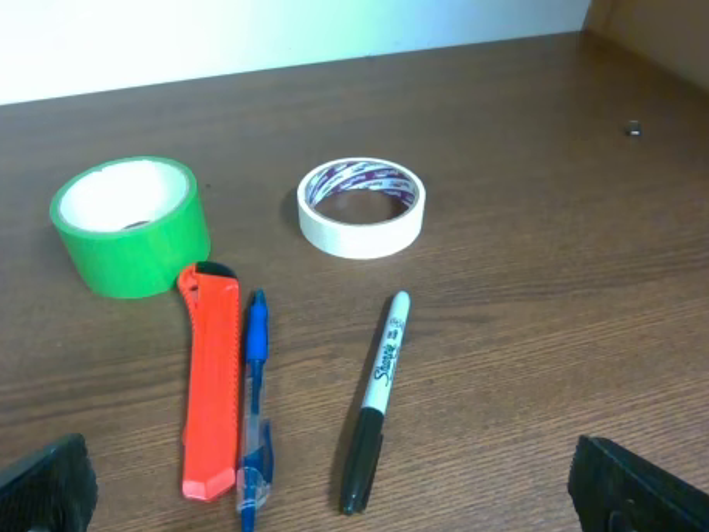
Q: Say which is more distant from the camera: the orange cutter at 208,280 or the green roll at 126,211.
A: the green roll
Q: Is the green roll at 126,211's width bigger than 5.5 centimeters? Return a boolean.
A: true
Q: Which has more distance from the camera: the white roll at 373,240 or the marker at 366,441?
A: the white roll
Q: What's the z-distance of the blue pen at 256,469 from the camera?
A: approximately 23.1 centimeters
